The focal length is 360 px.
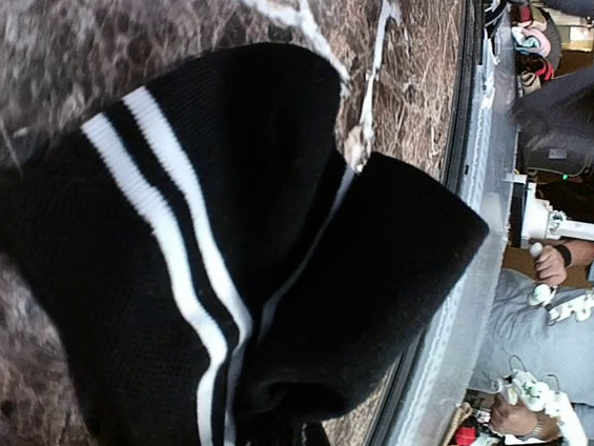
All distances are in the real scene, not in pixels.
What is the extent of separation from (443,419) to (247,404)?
0.440 m

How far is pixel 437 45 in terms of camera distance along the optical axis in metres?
0.170

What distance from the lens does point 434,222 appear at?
0.076m

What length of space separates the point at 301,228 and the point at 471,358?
520 mm

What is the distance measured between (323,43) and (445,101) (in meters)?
0.125

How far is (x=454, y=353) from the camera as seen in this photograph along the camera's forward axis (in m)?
0.328

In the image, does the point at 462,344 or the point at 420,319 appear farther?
the point at 462,344

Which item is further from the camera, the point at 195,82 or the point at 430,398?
the point at 430,398

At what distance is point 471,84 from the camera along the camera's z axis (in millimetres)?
239

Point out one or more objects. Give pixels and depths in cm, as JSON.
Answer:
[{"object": "black sock", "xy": [218, 247], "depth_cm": 6.6}]

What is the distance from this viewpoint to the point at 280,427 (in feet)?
0.252

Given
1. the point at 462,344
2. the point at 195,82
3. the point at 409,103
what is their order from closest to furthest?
the point at 195,82
the point at 409,103
the point at 462,344

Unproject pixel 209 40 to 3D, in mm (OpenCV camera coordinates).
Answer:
(-16, -35, 62)

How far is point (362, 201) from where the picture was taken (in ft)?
0.278

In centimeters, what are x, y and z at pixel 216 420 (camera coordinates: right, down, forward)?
(-1.8, 4.5, 7.3)

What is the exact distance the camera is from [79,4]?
0.134 ft

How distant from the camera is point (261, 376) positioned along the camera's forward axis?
0.076m

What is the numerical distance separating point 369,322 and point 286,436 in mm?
34
